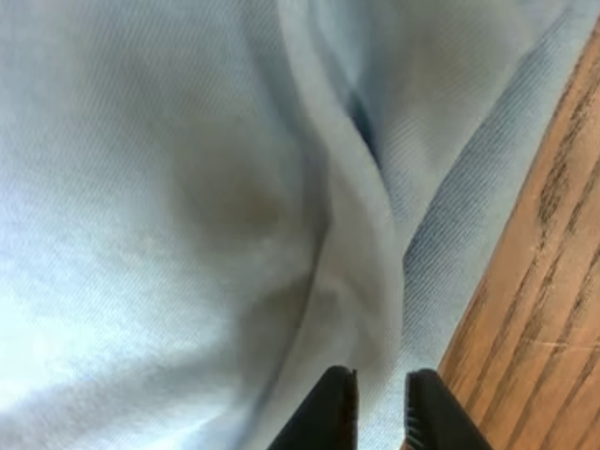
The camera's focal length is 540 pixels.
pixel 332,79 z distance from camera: 11.7 cm
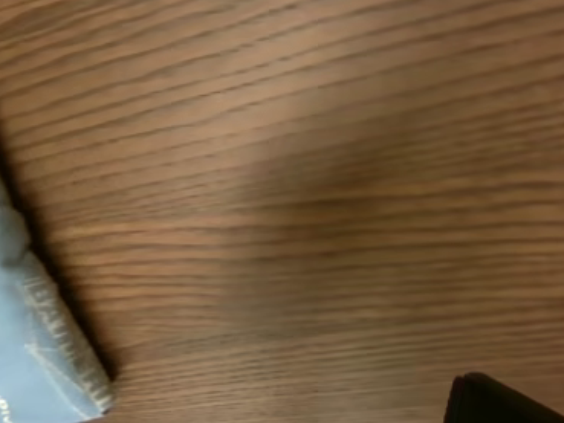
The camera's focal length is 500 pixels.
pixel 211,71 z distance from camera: 25.0 cm
